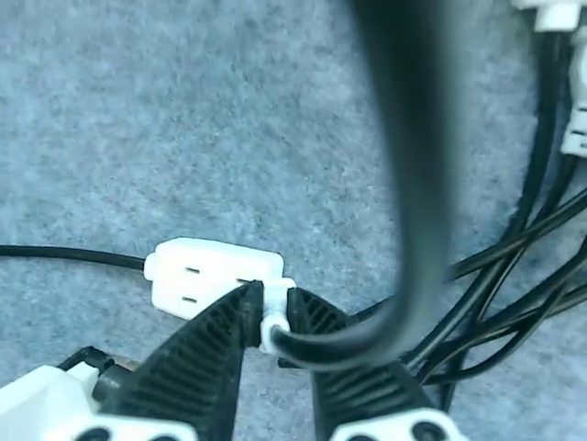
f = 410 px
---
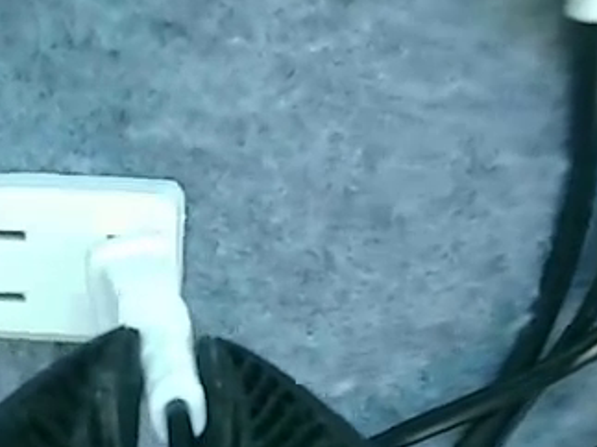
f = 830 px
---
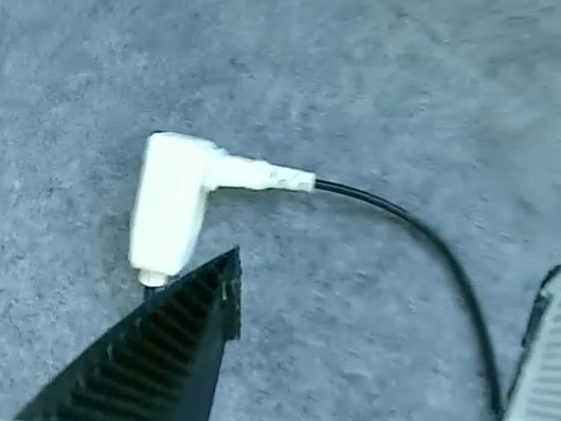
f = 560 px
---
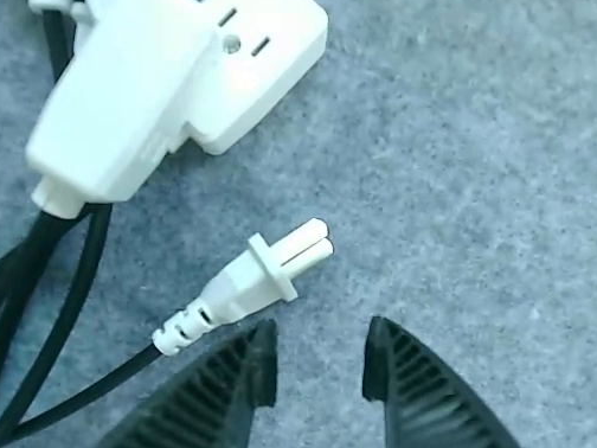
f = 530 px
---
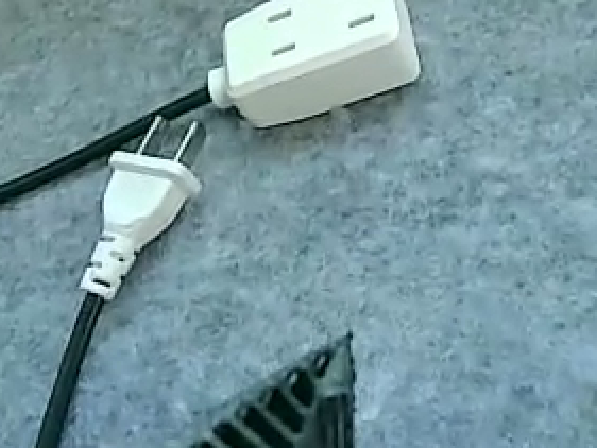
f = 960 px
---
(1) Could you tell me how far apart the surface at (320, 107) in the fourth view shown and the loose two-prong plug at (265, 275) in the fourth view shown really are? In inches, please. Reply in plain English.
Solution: Straight line: 2.2 in.
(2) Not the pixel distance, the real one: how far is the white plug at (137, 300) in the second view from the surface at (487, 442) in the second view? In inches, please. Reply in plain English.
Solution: I get 2.9 in.
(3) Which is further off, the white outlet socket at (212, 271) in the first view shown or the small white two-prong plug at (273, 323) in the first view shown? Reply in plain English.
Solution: The white outlet socket is further.
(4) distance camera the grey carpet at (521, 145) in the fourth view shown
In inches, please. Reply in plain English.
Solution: Roughly 6.3 in from the viewpoint.
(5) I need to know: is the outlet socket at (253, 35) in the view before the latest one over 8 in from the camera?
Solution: No.
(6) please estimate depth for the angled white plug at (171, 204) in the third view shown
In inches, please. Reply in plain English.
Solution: Approximately 7.6 in.
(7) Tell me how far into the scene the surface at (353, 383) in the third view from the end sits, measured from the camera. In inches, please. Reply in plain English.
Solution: The camera is 8.5 in from the surface at (353, 383) in the third view from the end.
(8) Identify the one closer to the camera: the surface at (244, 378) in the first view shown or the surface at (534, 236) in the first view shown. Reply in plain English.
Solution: That would be the surface at (534, 236) in the first view shown.
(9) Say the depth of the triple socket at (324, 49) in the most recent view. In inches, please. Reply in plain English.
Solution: Its depth is about 9.3 in.
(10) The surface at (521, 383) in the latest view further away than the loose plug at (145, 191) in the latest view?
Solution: No.
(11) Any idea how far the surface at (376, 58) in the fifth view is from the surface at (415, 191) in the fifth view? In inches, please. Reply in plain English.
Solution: Straight line: 1.4 in.
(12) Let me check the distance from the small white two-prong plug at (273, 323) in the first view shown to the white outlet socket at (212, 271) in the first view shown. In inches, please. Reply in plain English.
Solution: I get 2.0 in.
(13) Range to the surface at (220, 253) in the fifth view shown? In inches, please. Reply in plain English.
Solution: 9.5 in, roughly.
